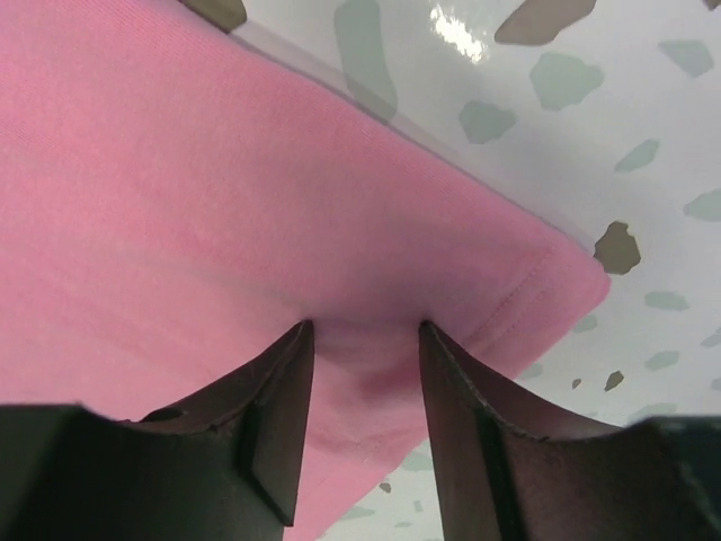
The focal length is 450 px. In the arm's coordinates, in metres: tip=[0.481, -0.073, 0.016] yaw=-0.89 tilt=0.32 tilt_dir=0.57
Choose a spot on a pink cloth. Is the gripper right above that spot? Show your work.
Pink cloth: pixel (198, 202)
Going straight down, the gripper lands at: (365, 328)
Error right in the image: about -0.048 m
Error up in the image: about 0.046 m
Image right, in the arm's axes = (cos(yaw), sin(yaw)) = (cos(-0.89), sin(-0.89)) = (0.629, -0.777)
Image up, in the arm's axes = (-sin(yaw), cos(yaw)) = (0.777, 0.629)
Move = error right * image right + error up * image up = -0.048 * (0.629, -0.777) + 0.046 * (0.777, 0.629) = (0.006, 0.066) m
Goal = tip + move = (0.481, -0.073) + (0.006, 0.066) = (0.487, -0.007) m
Distance to move = sqrt(0.006^2 + 0.066^2) = 0.066 m
Lined up (within 0.02 m)? 0.066 >= 0.02, so no
